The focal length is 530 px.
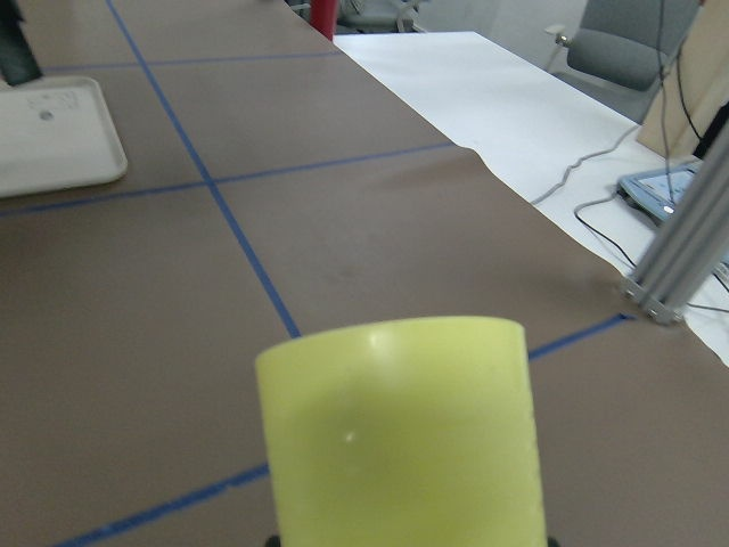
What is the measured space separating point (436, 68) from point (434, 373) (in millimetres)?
1250

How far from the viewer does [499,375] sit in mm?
109

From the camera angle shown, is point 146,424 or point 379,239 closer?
point 146,424

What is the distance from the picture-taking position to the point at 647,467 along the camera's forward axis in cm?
45.3

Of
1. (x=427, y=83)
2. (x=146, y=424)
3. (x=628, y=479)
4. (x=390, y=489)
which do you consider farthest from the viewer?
(x=427, y=83)

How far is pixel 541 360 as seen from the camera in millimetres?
519

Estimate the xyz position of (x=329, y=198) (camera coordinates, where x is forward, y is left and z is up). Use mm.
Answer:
(644, 44, 89)

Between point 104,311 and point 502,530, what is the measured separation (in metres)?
0.451

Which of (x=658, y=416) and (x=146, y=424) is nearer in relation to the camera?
(x=146, y=424)

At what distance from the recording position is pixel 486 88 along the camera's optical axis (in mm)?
1215

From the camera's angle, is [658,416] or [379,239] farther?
[379,239]

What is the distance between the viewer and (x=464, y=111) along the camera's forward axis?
3.636 ft

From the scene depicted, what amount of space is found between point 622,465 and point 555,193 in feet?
1.902

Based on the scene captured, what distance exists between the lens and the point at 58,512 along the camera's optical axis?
0.351 m

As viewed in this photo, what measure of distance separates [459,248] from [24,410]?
450mm

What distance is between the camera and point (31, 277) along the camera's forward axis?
0.484 meters

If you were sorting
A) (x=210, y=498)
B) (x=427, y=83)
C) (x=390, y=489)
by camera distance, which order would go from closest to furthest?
(x=390, y=489)
(x=210, y=498)
(x=427, y=83)

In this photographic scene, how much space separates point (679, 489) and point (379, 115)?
617mm

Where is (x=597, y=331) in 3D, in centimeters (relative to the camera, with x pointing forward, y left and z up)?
(56.1, -24.6, -6.3)

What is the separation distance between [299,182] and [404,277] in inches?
7.58

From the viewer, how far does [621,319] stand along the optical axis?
0.580 meters

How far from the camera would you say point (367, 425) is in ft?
0.334

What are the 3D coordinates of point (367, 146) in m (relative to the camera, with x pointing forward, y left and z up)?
(0.745, -0.002, 0.177)
